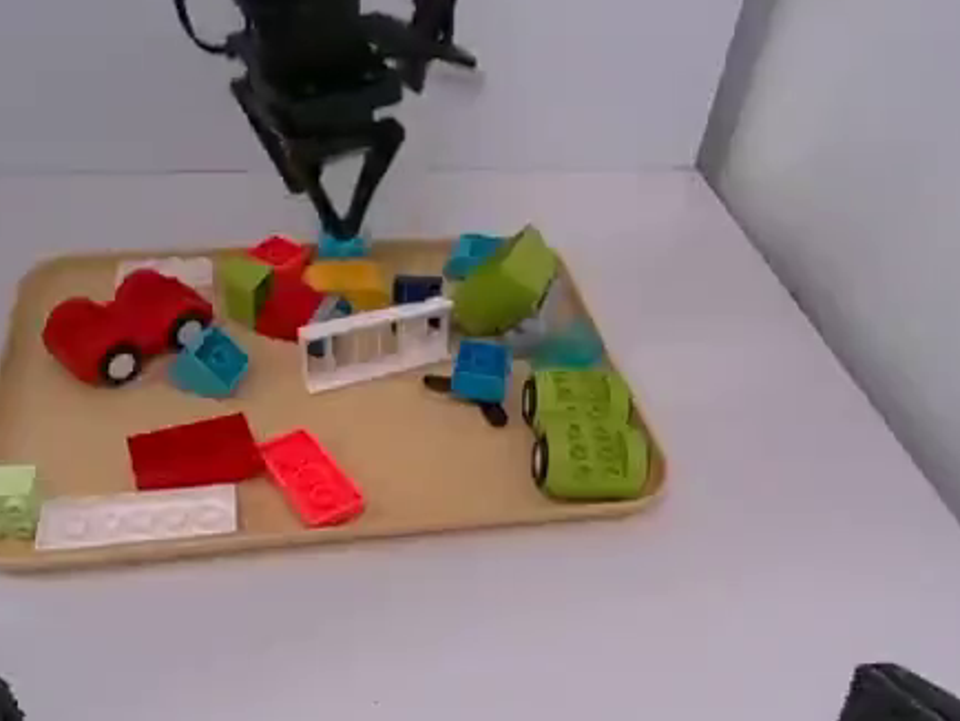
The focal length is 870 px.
Operator: Depth-wise, the yellow block at column 359, row 279 or the bright red plastic block at column 319, row 489: which comes first?
Robot: the bright red plastic block
Operator: In this image, is the bright red plastic block at column 319, row 489 narrower than 60 millimetres?
Robot: yes
